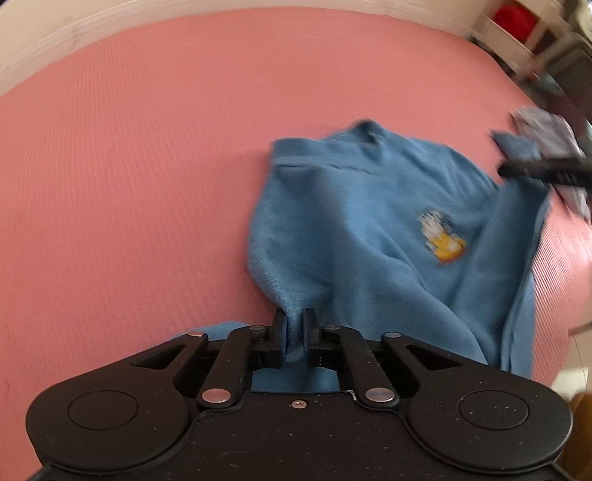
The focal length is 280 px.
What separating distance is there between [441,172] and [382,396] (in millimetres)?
204

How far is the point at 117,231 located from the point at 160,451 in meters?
0.16

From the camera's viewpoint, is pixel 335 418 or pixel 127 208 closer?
pixel 335 418

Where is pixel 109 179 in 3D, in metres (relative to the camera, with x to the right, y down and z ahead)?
(-0.143, -0.049, 0.176)

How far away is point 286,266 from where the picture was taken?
0.15 m

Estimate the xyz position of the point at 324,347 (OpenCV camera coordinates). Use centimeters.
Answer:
(1.1, 4.0, 9.8)

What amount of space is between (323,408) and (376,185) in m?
0.16

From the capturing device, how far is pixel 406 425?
0.154ft

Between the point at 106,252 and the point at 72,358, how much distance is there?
76 millimetres

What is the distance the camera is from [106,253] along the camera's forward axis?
15.3 centimetres

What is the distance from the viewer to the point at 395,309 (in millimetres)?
138

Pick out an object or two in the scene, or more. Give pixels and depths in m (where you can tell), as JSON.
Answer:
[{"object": "pale crumpled cloth", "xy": [547, 128]}, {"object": "pink mat", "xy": [127, 176], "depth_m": 0.180}, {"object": "blue sweatshirt", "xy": [363, 236]}, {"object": "white shelf rack", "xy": [521, 30]}]

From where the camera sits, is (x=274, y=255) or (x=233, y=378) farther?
(x=274, y=255)

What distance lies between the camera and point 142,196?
176mm

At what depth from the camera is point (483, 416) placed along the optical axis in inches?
1.70

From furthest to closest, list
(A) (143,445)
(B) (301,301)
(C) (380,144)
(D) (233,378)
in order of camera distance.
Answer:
(C) (380,144) > (B) (301,301) > (D) (233,378) > (A) (143,445)

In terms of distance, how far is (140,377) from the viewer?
0.06m

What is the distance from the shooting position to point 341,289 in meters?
0.14
